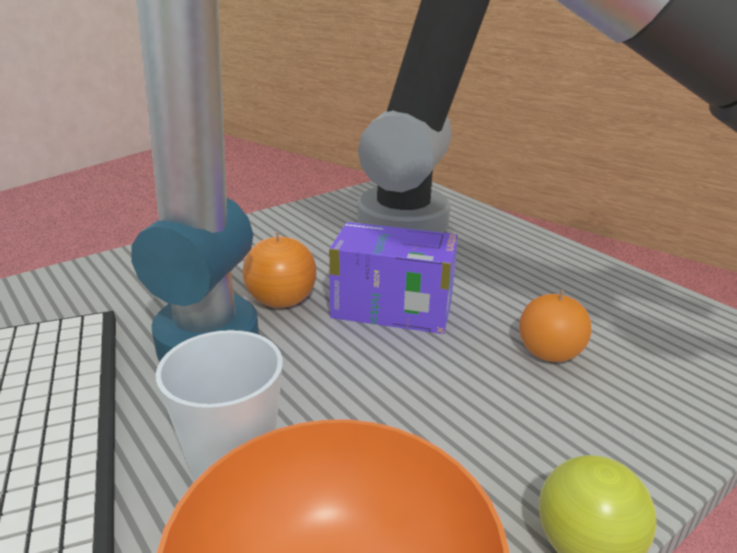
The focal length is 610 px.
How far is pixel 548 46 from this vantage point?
248.8cm

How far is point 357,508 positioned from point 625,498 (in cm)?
16.2

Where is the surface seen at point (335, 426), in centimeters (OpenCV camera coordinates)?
(-2.1, 9.6, 39.1)

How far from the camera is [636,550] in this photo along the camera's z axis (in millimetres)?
340

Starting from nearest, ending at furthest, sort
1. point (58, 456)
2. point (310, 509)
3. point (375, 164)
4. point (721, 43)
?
1. point (721, 43)
2. point (310, 509)
3. point (58, 456)
4. point (375, 164)

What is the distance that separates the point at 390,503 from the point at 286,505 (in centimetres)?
6.6

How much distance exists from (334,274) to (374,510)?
0.251 metres

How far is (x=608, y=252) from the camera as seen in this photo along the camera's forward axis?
99.50 inches

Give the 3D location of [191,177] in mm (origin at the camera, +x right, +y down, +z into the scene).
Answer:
(-133, -74, 456)

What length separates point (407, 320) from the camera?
59.1 centimetres

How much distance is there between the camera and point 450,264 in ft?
1.811

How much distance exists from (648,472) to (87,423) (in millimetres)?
414

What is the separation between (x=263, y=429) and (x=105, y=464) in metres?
0.123

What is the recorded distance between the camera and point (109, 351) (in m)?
0.535

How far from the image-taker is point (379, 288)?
582mm

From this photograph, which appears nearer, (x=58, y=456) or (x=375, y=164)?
(x=58, y=456)

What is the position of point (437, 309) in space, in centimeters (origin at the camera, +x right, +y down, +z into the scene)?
(6.5, 3.1, 57.8)

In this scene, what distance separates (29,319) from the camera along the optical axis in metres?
0.602

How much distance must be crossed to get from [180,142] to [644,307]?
48.9cm

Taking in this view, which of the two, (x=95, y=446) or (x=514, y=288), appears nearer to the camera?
(x=95, y=446)

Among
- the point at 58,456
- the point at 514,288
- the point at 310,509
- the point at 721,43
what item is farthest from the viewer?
the point at 514,288

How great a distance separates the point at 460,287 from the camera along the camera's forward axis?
67.0cm
